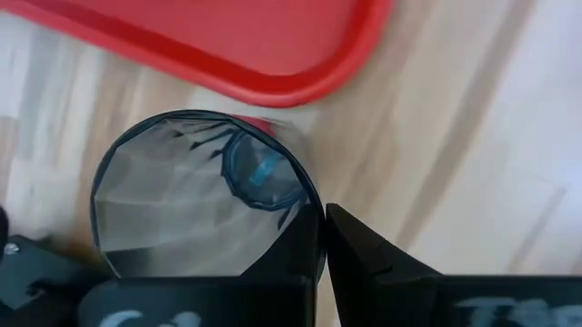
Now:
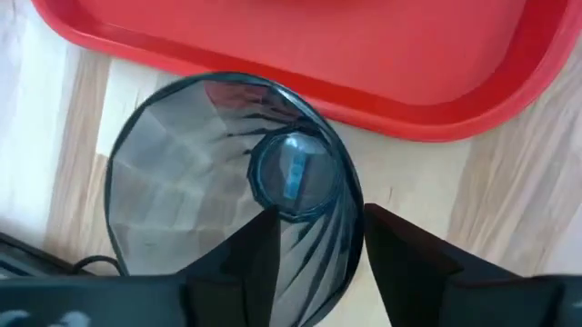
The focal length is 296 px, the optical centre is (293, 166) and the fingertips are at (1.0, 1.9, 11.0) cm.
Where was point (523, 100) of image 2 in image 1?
[353, 68]
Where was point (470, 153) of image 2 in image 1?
[319, 114]
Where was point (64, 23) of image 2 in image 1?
out of view
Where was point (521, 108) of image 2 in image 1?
[354, 74]
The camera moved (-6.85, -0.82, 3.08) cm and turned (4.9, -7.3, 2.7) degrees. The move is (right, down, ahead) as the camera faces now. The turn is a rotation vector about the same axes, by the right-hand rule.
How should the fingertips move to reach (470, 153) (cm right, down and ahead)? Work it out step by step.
Same point in image 1: (319, 114)
Lens distortion: small
Corrected for the turn = (319, 114) rotated by (-4.9, 7.3, -2.7) degrees = (355, 137)
Parallax in x = 355 − 470 = -115 px
Pixels from centre = 355 − 293 = 62 px
Depth = (focal length × move right − pixels from centre × move ahead) ÷ parallax = (296 × (-6.85) − 62 × 3.08) ÷ (-115) = (-2027.6 − 190.96) ÷ (-115) = -2218.56 ÷ (-115) = 19.3 cm
Right of the camera ≈ 11.7 cm
Down from the camera ≈ -0.9 cm
Offset = (right, down, depth) − fingertips = (11.7, -0.9, 19.3) − (1.0, 1.9, 11.0) = (10.7, -2.8, 8.3) cm
Would closing now pinch that exact spot? no
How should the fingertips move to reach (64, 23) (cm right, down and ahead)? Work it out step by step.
Same point in image 1: out of view, so can't triangulate
Estimated depth ≈ 21.3 cm
Right of the camera ≈ -16.8 cm
Down from the camera ≈ -10.5 cm
Offset = (right, down, depth) − fingertips = (-16.8, -10.5, 21.3) − (1.0, 1.9, 11.0) = (-17.8, -12.4, 10.3) cm
Would closing now pinch that exact spot? no
